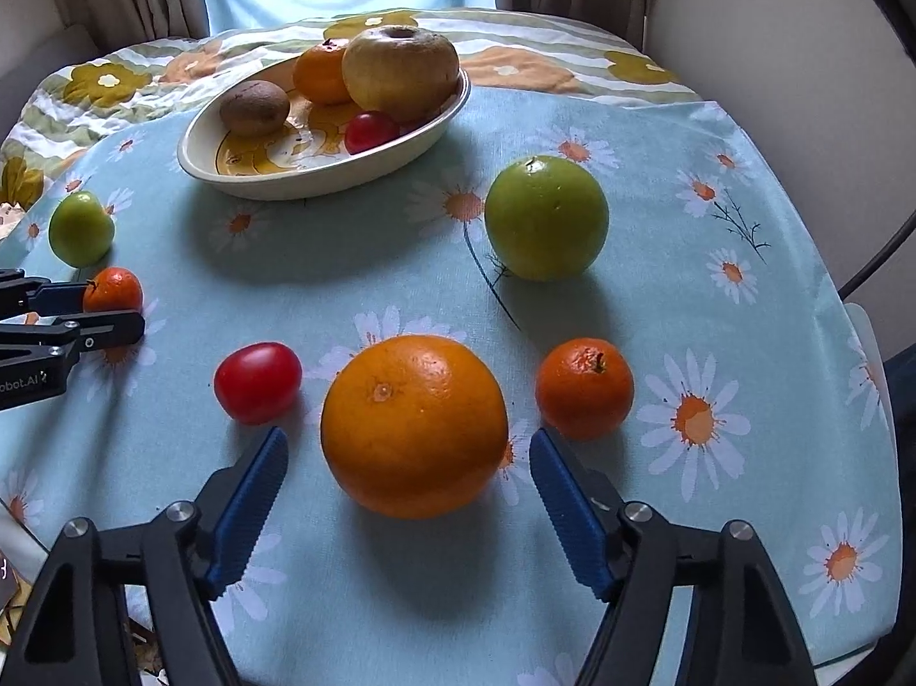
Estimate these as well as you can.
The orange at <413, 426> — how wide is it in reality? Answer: about 5.3 centimeters
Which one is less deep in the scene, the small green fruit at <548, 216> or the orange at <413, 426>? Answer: the orange
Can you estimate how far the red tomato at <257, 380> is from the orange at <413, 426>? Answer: about 6.6 centimeters
